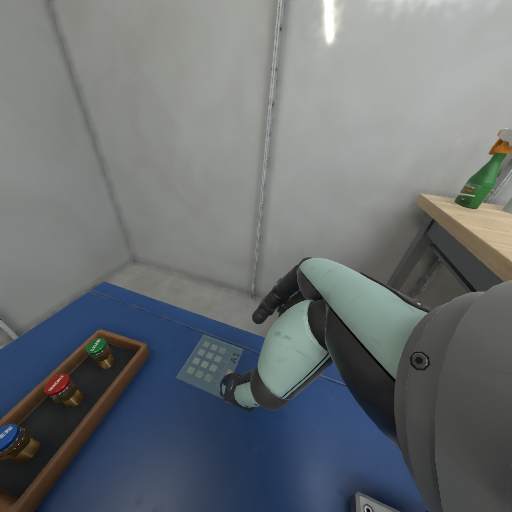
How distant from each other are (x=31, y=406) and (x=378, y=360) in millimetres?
254

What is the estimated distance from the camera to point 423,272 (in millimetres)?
974

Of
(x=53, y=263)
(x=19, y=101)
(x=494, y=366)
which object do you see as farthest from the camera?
(x=53, y=263)

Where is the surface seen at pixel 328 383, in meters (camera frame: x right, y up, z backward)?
(0.073, -0.128, -0.196)

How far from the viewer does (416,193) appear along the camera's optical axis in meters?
0.818

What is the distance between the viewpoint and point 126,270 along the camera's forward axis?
61.86 inches

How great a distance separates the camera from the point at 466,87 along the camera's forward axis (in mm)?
632

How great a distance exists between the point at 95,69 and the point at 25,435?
1497 mm

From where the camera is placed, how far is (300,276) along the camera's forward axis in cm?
11.9

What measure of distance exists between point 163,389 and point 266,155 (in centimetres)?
93.2

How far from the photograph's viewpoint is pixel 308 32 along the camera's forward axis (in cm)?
68.1

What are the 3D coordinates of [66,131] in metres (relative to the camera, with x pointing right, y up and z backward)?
(-1.027, 0.675, -1.059)

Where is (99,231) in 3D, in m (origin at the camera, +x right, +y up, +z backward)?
(-1.086, 0.170, -1.355)

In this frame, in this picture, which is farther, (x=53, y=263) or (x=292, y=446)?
(x=53, y=263)

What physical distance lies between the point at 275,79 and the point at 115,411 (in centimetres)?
103.1

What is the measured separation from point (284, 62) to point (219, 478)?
1083 mm

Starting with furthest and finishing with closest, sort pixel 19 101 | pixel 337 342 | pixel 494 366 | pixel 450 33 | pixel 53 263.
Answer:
pixel 53 263 → pixel 19 101 → pixel 450 33 → pixel 337 342 → pixel 494 366

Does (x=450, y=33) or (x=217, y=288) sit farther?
(x=217, y=288)

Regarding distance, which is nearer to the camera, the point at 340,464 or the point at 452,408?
the point at 452,408

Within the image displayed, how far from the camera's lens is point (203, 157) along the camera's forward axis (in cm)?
103.1

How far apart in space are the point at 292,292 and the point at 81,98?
1627 mm

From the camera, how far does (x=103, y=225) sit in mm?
1372

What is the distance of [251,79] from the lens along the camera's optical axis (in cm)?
79.8
